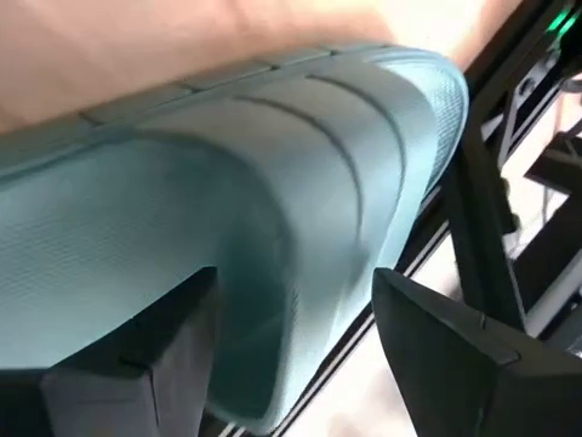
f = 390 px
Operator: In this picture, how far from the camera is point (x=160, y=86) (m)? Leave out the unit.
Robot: 0.113
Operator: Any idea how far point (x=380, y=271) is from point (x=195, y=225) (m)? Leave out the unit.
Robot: 0.052
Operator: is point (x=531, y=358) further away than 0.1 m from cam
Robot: No.
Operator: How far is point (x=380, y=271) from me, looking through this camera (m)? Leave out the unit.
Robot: 0.110
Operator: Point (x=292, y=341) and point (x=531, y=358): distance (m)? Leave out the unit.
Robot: 0.056
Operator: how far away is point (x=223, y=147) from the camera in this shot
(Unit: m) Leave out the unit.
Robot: 0.094
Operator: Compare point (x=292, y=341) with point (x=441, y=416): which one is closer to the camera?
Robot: point (x=441, y=416)
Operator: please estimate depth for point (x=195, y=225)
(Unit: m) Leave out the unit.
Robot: 0.107
